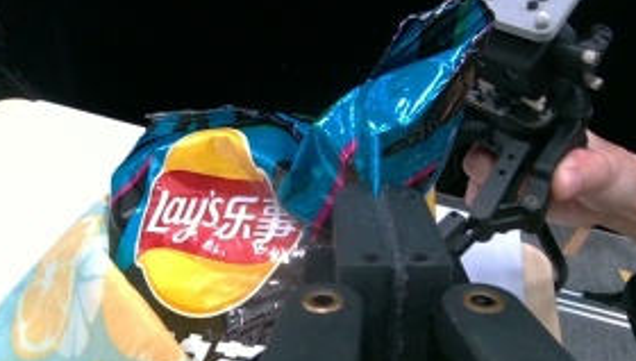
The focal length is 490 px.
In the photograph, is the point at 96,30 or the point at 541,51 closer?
the point at 541,51

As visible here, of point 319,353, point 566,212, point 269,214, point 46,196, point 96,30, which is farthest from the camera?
point 96,30

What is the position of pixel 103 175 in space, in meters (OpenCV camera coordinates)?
(-0.191, -0.004, 0.442)

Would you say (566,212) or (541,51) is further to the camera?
(566,212)

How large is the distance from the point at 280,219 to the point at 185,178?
0.033 meters

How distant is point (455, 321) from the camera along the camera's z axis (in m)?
0.068

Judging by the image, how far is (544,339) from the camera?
0.063 metres

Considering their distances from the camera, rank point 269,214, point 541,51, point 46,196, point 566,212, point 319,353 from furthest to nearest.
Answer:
point 46,196 > point 566,212 > point 541,51 > point 269,214 > point 319,353

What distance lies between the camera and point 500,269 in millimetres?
427

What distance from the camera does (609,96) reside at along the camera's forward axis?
116.8cm

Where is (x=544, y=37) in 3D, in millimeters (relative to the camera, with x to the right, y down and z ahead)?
(101, -64, 219)

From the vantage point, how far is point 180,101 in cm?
143.3

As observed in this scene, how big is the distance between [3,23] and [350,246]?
1508 millimetres

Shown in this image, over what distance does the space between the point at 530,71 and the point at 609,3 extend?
1032mm

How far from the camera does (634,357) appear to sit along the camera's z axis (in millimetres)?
1193

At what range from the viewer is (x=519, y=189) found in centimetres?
23.7

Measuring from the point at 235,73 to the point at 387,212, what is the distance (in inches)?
50.65

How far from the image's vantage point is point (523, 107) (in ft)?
0.823

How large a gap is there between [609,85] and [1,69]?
1549mm

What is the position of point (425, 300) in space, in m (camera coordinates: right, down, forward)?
(0.018, 0.020, 0.081)

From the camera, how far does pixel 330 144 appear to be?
0.132 metres

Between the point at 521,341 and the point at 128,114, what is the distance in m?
1.584

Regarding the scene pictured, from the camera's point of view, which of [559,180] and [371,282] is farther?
[559,180]
